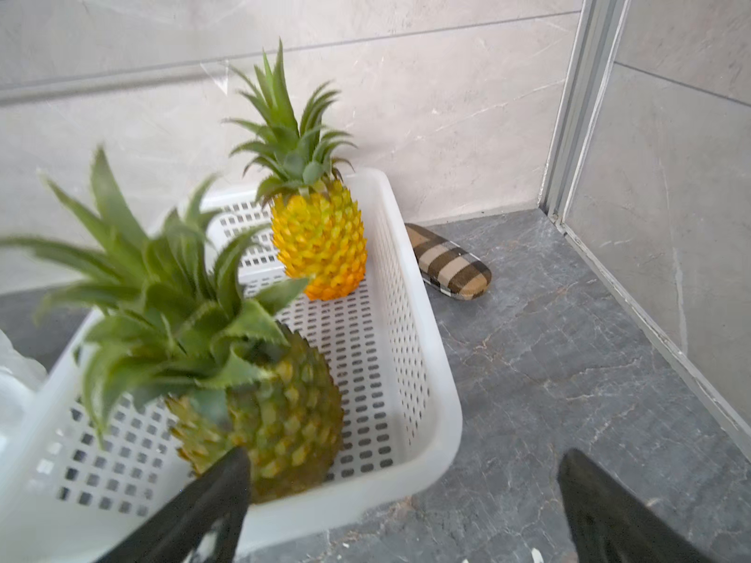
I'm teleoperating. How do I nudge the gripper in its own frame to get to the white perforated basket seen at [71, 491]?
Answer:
Left by 8.4in, then down by 4.4in, then forward by 2.3in.
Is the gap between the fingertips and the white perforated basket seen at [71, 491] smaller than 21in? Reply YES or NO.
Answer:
YES.
